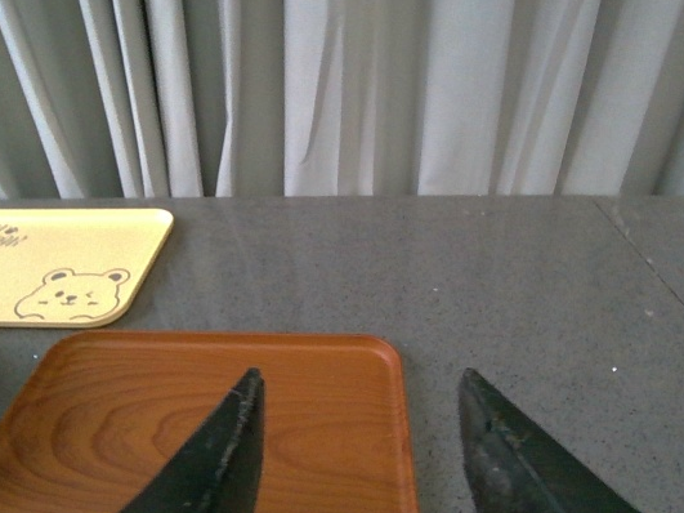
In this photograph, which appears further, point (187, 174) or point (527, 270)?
point (187, 174)

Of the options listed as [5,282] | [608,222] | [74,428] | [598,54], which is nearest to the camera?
[74,428]

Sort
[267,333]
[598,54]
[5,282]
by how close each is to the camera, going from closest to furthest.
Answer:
1. [267,333]
2. [5,282]
3. [598,54]

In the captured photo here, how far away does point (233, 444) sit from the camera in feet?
0.24

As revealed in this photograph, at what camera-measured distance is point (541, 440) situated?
0.08m

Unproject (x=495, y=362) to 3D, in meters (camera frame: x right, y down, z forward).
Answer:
(0.132, 0.092, 0.445)

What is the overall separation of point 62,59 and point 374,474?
0.62 metres

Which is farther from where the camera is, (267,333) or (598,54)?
(598,54)

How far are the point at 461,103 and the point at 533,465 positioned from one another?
60.4cm

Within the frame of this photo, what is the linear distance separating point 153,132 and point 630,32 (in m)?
0.58

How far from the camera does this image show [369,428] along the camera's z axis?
0.38 meters

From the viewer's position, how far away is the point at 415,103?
66.2cm

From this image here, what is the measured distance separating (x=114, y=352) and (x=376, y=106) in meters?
0.42

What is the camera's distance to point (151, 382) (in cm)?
41.8

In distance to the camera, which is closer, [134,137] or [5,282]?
[5,282]

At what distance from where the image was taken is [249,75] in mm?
635

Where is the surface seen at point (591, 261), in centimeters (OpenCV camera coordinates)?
(27.9, 0.5, 58.2)

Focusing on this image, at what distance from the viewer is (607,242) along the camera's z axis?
615 mm

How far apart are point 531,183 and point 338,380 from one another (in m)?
0.42

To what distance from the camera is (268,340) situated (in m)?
0.46

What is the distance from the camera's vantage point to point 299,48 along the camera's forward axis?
1.943 feet

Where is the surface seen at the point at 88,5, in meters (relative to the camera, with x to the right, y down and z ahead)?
(-0.286, -0.283, 0.568)

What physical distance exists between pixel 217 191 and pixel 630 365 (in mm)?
533
